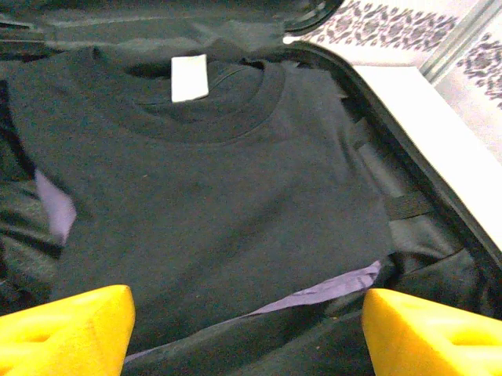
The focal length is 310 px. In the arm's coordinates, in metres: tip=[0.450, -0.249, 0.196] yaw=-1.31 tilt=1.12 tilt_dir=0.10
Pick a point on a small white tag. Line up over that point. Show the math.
Small white tag: pixel (190, 77)
Going straight down, the gripper lands at: (178, 362)
Error right in the picture ~ -0.028 m (measured parallel to the ground, though from here the point appears right of the landing spot)
Error up in the picture ~ 0.208 m
Picture right, in the arm's axes = (cos(yaw), sin(yaw)) = (cos(-1.31), sin(-1.31)) = (0.258, -0.966)
Picture up, in the arm's axes = (-sin(yaw), cos(yaw)) = (0.966, 0.258)
Move = error right * picture right + error up * picture up = -0.028 * (0.258, -0.966) + 0.208 * (0.966, 0.258) = (0.194, 0.081) m
Target = tip + move = (0.450, -0.249) + (0.194, 0.081) = (0.644, -0.168) m
Distance to move = sqrt(0.194**2 + 0.081**2) = 0.210 m
Lined up already (within 0.02 m)? 0.210 >= 0.02, so no
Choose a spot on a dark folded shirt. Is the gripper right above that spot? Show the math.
Dark folded shirt: pixel (211, 204)
Going straight down, the gripper lands at: (178, 362)
Error right in the picture ~ 0.003 m
Error up in the picture ~ 0.092 m
Picture right, in the arm's axes = (cos(yaw), sin(yaw)) = (cos(-1.31), sin(-1.31)) = (0.258, -0.966)
Picture up, in the arm's axes = (-sin(yaw), cos(yaw)) = (0.966, 0.258)
Move = error right * picture right + error up * picture up = 0.003 * (0.258, -0.966) + 0.092 * (0.966, 0.258) = (0.090, 0.021) m
Target = tip + move = (0.450, -0.249) + (0.090, 0.021) = (0.540, -0.228) m
Distance to move = sqrt(0.090**2 + 0.021**2) = 0.092 m
Lined up (within 0.02 m)? 0.092 >= 0.02, so no
